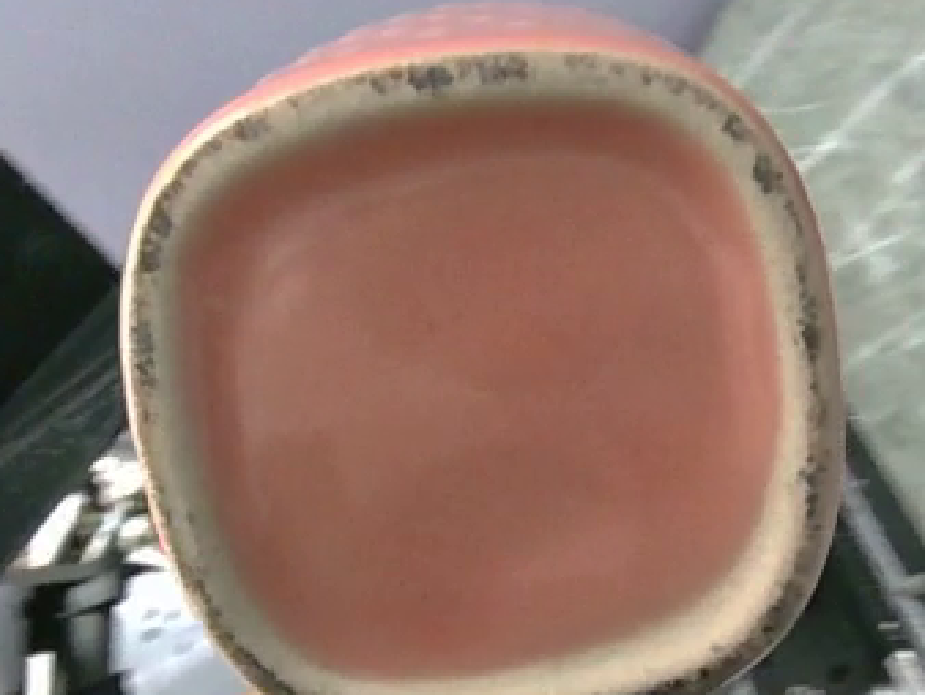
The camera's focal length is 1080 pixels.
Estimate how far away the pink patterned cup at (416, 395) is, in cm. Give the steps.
Real size ≈ 5.2 cm
Edges: (135, 434), (832, 339)
Apparent size = √((832 − 135)² + (434 − 339)²) = 703 px
Depth = focal length × real size ÷ apparent size = 1080 × 5.2 ÷ 703 = 8.0 cm
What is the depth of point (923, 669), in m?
0.41
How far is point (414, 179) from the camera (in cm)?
7.7
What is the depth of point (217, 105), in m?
0.58
